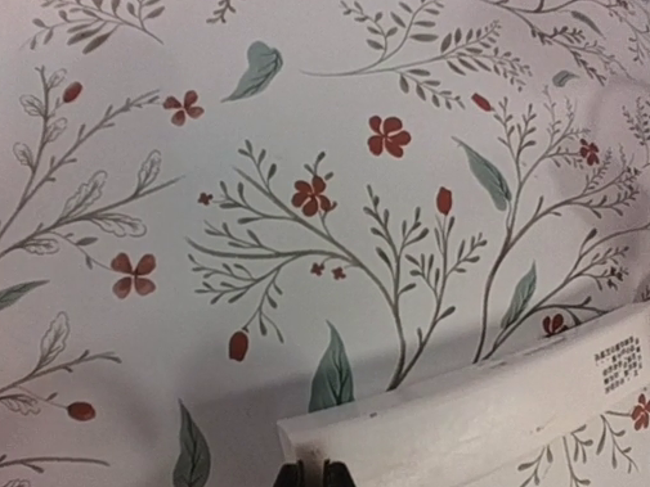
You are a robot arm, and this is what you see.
Operator: If you measured from the camera, would the point at (225, 108) or the point at (509, 57) be closer?
Robot: The point at (225, 108)
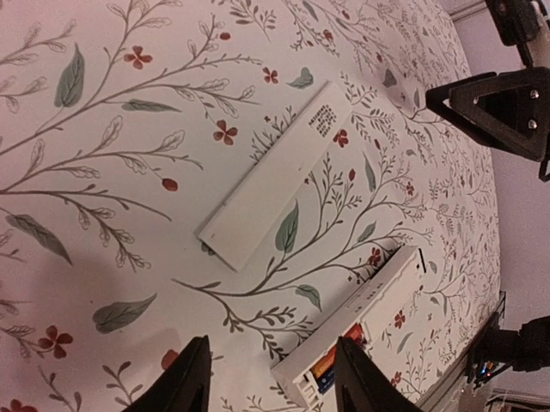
Operator: If you measured from the camera, would the point at (126, 37) or the point at (419, 276) be closer?
Robot: The point at (126, 37)
